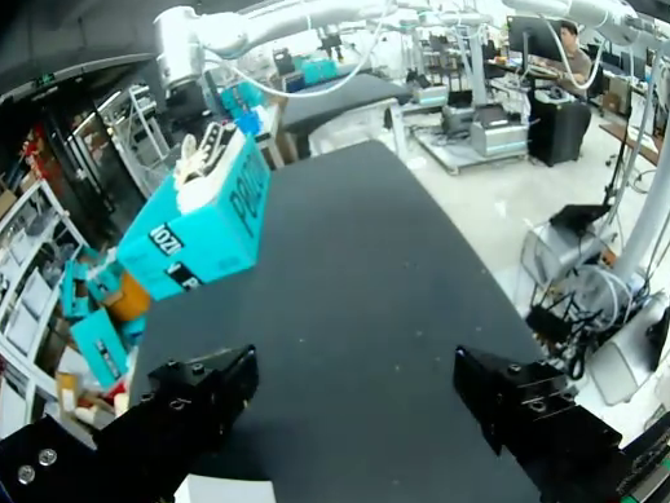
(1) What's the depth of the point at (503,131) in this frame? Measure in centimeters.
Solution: 155.6 centimeters
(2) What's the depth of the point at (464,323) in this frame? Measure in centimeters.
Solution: 31.6 centimeters
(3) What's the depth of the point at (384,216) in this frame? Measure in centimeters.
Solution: 51.5 centimeters
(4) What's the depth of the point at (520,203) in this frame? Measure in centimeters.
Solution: 141.7 centimeters
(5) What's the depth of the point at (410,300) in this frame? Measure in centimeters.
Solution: 36.7 centimeters
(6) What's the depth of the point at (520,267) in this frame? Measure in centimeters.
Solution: 103.1 centimeters
